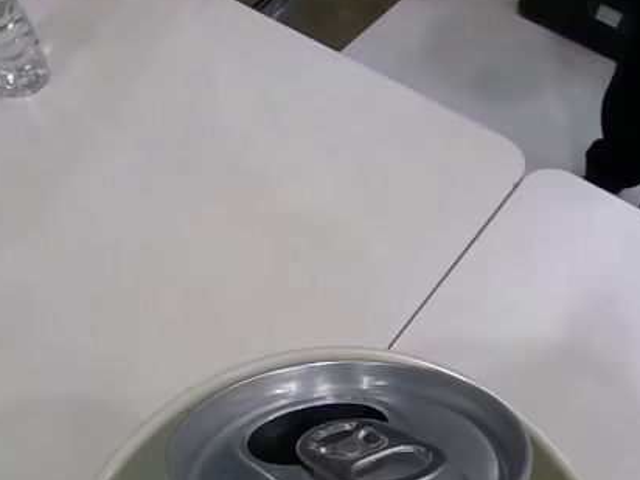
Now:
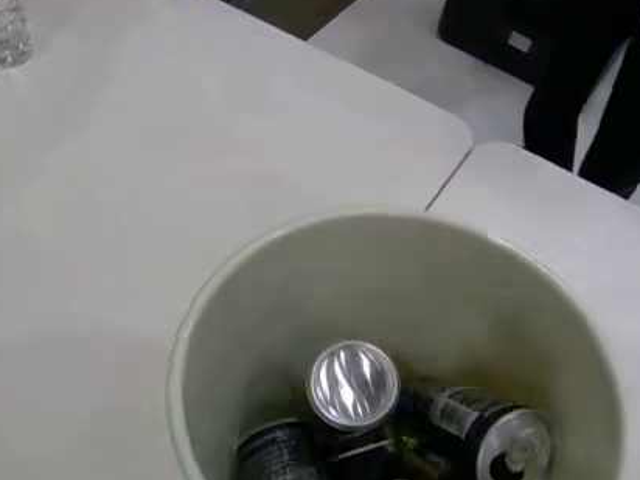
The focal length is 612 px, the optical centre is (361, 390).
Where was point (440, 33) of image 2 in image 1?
[520, 9]
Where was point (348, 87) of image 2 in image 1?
[385, 108]
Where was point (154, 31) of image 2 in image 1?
[178, 50]
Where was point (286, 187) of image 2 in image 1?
[304, 231]
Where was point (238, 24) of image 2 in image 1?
[269, 36]
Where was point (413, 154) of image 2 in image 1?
[452, 188]
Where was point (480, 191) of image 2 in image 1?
[527, 233]
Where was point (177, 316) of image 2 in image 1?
[171, 386]
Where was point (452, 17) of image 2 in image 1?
out of view
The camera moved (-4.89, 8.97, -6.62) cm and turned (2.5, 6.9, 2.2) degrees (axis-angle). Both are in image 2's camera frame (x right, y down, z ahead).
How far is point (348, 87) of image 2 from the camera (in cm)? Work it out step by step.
In image 1: (385, 108)
Lens distortion: small
Corrected for the turn = (385, 108) rotated by (-2.5, -6.9, -2.2) degrees = (301, 140)
Shift in y = 140 - 87 = 53 px
Pixels from centre = 140 - 390 = -250 px
Depth = (focal length * move down - pixels from centre * move ahead) / shift = (612 * 8.97 - (-250) * (-6.62)) / 53 = (5489.64 - 1655) / 53 = 3834.64 / 53 = 72.4 cm
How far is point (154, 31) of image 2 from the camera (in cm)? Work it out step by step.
In image 1: (178, 50)
Lens distortion: small
Corrected for the turn = (178, 50) rotated by (-2.5, -6.9, -2.2) degrees = (87, 78)
Shift in x = 87 - 154 = -67 px
Pixels from centre = 87 - 361 = -274 px
Depth = (focal length * move right - pixels from centre * move ahead) / shift = (612 * (-4.89) - (-274) * (-6.62)) / (-67) = (-2992.68 - 1813.88) / (-67) = -4806.56 / (-67) = 71.7 cm
